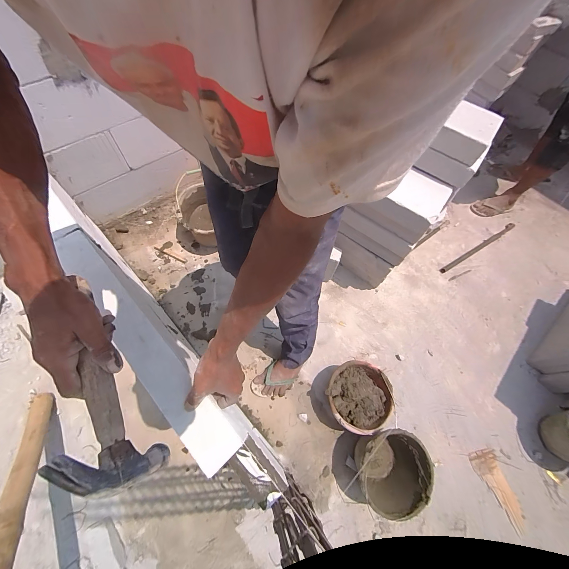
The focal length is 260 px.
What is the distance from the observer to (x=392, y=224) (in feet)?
3.032

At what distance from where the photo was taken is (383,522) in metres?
0.902

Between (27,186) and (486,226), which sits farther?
(486,226)

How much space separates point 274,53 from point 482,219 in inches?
69.85

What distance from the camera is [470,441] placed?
100.8 centimetres

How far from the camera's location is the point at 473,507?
92.3 cm

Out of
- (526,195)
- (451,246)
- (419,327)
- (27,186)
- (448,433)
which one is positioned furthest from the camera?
(526,195)

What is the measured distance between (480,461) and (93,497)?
1.377m

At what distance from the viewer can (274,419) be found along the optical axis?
3.330ft

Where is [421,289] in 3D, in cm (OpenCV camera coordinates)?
(67.8, 2.7, 129.8)

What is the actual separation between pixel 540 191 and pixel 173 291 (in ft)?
7.232

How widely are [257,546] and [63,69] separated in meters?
1.623

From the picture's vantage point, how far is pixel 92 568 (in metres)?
0.828

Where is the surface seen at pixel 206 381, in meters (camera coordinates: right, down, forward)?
(-0.127, 0.159, 0.429)

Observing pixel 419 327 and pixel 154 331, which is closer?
pixel 154 331

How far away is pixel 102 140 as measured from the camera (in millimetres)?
1023

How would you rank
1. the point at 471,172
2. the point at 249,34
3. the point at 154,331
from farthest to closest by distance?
1. the point at 471,172
2. the point at 154,331
3. the point at 249,34

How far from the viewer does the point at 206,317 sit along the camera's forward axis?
46.21 inches

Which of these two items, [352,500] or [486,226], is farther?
[486,226]

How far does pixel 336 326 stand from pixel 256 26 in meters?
1.132

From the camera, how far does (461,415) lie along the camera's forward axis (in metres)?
1.040

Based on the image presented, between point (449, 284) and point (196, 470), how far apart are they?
1359 millimetres

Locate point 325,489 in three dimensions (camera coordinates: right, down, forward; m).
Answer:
(0.145, 0.731, 0.935)
